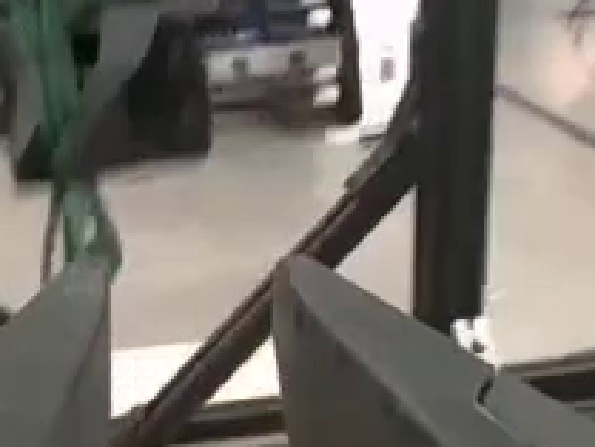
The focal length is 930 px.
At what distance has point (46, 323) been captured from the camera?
8.5 centimetres

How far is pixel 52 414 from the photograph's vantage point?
6.7 cm

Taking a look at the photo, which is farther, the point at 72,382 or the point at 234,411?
the point at 234,411

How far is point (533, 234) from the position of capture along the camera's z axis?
3.12 m

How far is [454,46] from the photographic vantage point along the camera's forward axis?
0.54 metres

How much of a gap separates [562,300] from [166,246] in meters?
1.22

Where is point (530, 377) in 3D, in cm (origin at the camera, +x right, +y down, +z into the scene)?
(15.9, 10.7, 70.6)

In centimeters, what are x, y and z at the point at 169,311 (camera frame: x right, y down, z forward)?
(-38.2, 25.6, 269.7)

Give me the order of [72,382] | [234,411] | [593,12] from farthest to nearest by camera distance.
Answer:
1. [593,12]
2. [234,411]
3. [72,382]

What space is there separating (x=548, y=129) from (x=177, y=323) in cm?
209.1

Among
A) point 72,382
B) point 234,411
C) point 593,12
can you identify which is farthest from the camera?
point 593,12

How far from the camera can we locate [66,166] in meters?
0.28

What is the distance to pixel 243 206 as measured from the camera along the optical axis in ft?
11.25

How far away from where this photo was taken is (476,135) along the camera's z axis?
56.2 cm

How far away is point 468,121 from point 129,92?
0.29 m

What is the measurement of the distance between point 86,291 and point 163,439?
0.52 metres

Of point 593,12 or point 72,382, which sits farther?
point 593,12

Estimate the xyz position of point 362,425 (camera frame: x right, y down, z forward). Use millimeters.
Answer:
(5, 17, 83)

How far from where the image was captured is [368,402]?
81 mm

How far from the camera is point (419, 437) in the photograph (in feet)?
0.24

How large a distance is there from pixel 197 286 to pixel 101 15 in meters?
2.56

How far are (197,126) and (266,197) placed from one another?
10.478 feet
